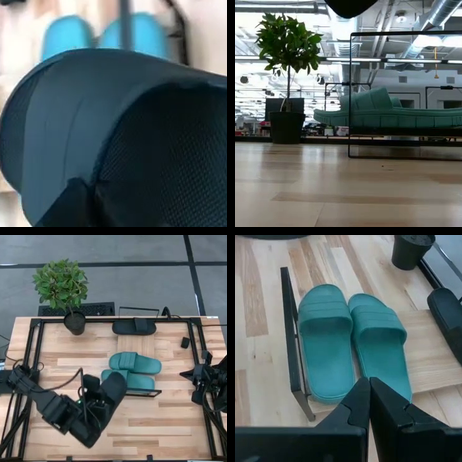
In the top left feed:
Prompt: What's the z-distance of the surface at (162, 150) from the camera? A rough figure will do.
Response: Looks like 14 cm.

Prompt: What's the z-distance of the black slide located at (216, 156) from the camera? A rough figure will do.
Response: Looks like 14 cm.

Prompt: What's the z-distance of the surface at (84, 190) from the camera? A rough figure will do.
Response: Looks like 9 cm.

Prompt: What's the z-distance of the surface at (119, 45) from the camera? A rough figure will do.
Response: Looks like 39 cm.

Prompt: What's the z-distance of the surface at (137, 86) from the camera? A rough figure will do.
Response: Looks like 11 cm.

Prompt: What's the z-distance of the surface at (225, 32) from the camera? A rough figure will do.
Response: Looks like 41 cm.

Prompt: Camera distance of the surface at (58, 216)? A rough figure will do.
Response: Somewhere near 7 cm.

